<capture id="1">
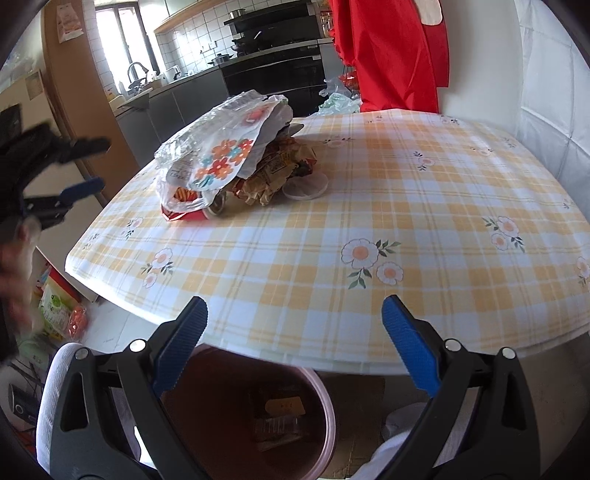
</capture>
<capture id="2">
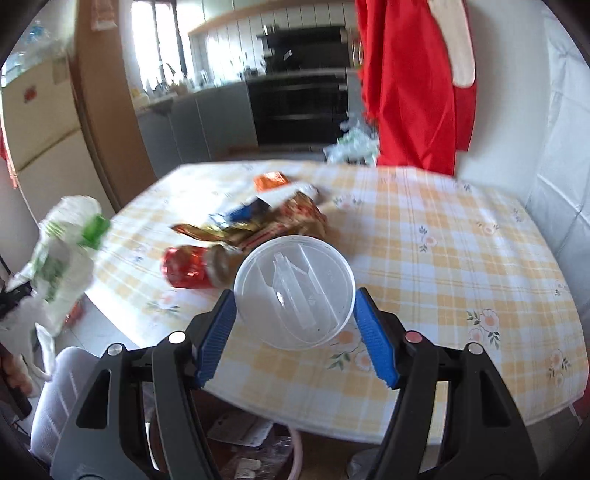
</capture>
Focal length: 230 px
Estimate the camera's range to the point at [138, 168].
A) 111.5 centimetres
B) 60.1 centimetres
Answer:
A
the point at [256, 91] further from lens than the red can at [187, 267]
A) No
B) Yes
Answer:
B
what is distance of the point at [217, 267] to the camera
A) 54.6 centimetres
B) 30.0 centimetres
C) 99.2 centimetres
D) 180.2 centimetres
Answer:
B
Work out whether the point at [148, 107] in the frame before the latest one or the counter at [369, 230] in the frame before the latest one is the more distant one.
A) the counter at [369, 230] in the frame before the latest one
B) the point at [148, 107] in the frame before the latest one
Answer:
B
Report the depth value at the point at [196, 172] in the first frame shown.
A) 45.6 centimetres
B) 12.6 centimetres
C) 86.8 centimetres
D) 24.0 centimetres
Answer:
D
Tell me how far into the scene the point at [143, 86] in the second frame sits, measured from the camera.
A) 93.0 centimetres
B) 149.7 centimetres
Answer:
B
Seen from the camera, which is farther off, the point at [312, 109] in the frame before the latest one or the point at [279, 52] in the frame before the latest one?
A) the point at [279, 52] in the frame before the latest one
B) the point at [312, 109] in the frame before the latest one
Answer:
B
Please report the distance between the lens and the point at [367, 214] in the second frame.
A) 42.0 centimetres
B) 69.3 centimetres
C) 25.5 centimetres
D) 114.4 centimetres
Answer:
A
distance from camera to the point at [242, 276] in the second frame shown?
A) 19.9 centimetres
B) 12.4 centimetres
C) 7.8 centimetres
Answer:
B
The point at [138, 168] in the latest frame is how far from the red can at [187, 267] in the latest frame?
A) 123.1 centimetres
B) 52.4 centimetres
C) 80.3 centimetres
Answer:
A
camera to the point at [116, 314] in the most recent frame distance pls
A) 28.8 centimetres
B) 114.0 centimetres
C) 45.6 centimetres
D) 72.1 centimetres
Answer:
A
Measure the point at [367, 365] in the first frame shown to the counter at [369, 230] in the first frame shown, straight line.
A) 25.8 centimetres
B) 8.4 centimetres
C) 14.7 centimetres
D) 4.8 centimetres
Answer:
C
